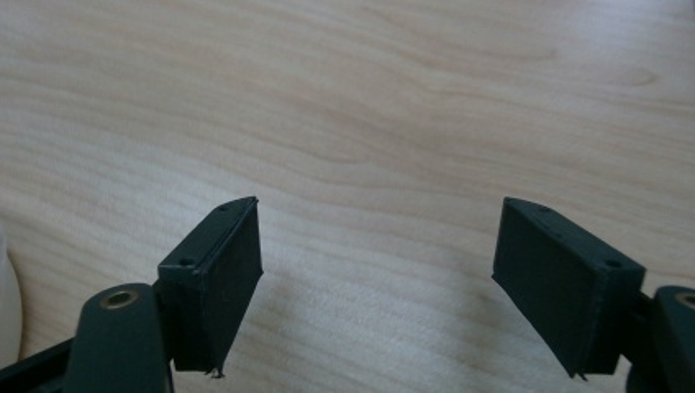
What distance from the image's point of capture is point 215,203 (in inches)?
5.10

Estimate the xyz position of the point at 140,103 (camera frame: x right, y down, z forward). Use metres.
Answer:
(-0.090, -0.040, 0.153)

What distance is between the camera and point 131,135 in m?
0.145

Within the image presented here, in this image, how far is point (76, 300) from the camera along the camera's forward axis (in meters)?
0.114

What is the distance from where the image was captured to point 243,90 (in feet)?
0.513

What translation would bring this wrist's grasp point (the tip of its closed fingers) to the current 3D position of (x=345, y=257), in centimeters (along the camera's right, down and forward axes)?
(-0.9, 1.4, 0.7)

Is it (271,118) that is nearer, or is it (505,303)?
(505,303)

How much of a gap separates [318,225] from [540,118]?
0.102 metres

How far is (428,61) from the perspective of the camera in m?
0.165

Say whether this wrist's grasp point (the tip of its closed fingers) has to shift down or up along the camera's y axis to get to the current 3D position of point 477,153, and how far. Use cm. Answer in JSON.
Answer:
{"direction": "up", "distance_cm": 2.3}

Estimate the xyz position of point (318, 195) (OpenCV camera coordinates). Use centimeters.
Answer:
(-1.0, 0.0, 13.1)

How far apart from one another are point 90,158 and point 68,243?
3.6cm

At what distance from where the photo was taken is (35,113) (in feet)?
0.497

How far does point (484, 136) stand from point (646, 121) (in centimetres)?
6.9

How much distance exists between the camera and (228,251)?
0.243ft

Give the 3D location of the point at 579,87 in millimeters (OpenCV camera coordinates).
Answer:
(103, -48, 156)

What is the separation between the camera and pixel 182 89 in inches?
6.20

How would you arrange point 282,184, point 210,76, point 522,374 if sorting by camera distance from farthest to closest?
1. point 210,76
2. point 282,184
3. point 522,374

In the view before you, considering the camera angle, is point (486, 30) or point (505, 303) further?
point (486, 30)

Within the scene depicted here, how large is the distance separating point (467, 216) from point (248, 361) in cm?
8.6

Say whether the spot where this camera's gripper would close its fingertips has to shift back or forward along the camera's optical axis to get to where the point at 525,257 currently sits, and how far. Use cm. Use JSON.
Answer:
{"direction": "back", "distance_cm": 3.1}

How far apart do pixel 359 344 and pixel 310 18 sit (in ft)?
0.514

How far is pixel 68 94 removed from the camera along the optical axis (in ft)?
0.515

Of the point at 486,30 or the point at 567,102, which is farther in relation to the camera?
the point at 486,30

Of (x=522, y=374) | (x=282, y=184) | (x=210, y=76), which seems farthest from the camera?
(x=210, y=76)

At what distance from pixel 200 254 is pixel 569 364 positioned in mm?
73

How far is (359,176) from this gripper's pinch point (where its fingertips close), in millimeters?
26
